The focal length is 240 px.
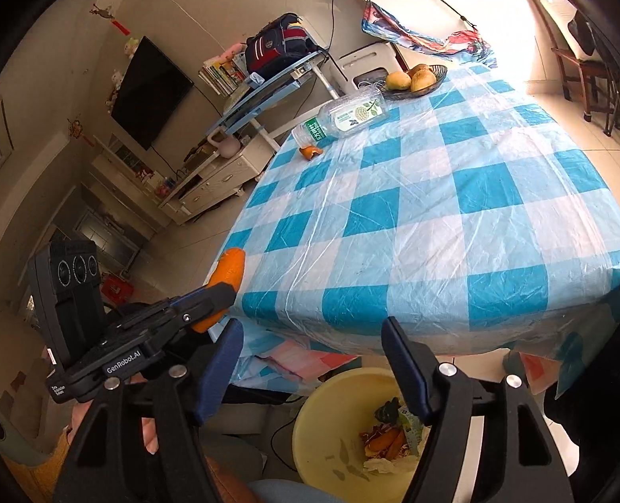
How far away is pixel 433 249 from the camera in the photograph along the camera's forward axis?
0.16 meters

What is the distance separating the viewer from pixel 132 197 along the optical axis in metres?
3.35

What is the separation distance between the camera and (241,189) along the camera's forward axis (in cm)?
190.9

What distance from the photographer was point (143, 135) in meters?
1.96

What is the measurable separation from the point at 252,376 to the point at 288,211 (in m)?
0.26

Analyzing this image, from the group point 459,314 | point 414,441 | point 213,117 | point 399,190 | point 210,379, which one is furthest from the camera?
point 213,117

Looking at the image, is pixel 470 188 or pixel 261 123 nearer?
pixel 470 188

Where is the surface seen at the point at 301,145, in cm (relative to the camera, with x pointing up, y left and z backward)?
(17.6, 1.5, -38.0)

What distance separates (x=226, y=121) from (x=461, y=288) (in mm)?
1491

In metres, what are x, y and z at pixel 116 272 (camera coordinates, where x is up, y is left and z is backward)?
(-0.358, 3.808, -3.686)

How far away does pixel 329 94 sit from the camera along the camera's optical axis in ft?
4.25

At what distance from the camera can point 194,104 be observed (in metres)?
1.63

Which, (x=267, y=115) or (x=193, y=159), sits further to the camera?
(x=193, y=159)

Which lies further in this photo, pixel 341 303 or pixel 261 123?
pixel 261 123

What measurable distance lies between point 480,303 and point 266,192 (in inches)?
14.68

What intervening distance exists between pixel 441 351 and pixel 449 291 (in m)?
0.07

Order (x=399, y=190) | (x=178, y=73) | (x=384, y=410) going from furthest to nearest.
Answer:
(x=178, y=73)
(x=384, y=410)
(x=399, y=190)

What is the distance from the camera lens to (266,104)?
42.66 inches

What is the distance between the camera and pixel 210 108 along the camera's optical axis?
1655mm

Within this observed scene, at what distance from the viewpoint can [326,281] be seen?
0.690 feet

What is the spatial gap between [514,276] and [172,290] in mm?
2114

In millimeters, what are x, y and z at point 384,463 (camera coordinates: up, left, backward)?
(-403, -141, -318)

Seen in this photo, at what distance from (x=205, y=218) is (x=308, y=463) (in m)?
2.30
